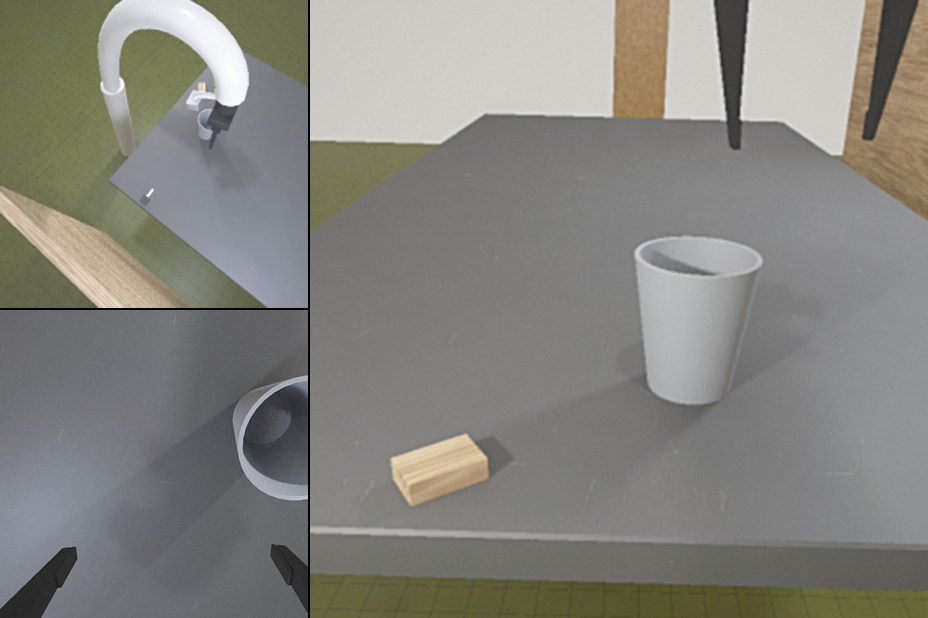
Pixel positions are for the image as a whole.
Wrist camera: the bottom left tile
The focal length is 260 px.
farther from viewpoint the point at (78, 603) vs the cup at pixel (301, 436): the point at (78, 603)
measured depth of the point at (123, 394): 26 cm
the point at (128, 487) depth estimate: 29 cm
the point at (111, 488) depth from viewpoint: 29 cm
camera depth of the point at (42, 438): 28 cm
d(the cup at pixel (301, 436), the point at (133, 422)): 16 cm
